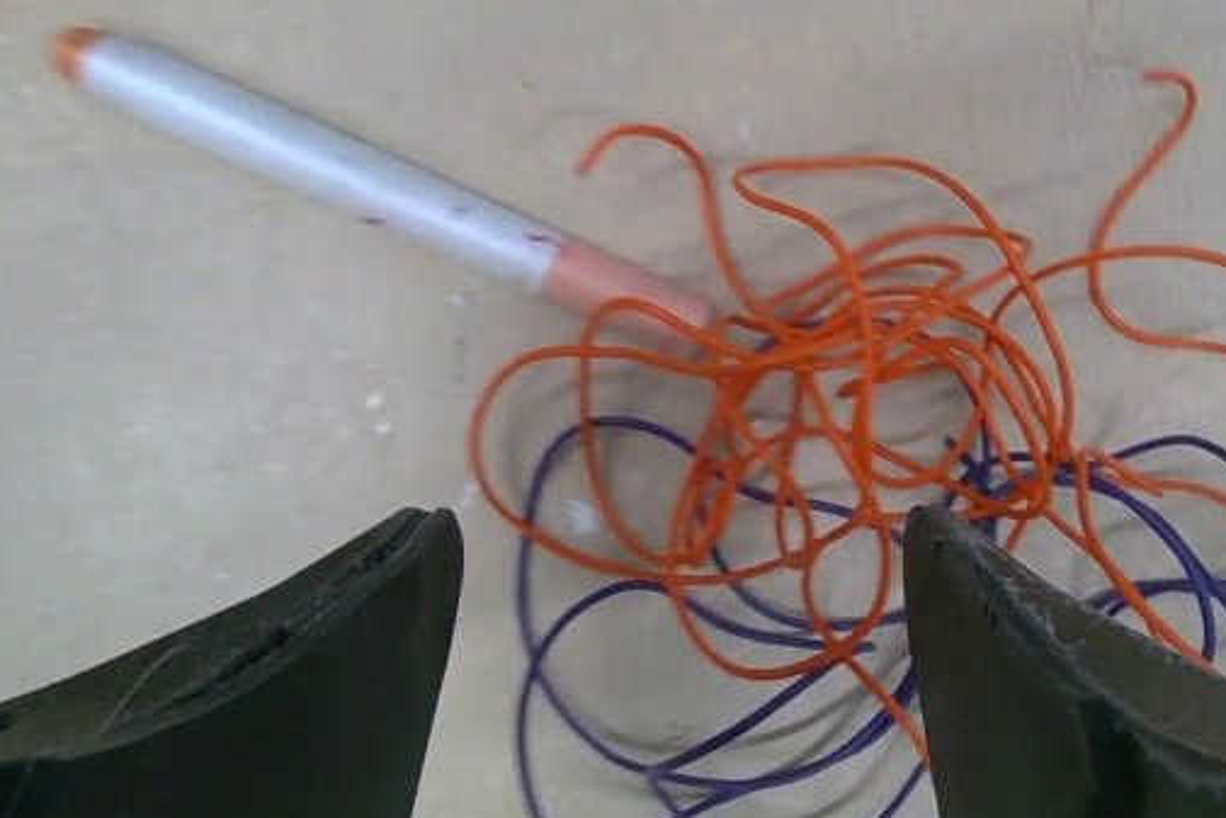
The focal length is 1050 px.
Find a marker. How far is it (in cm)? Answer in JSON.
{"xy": [190, 103], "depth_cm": 18.3}
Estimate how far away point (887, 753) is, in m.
0.213
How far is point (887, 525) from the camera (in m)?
0.210
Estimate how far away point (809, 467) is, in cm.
20.8
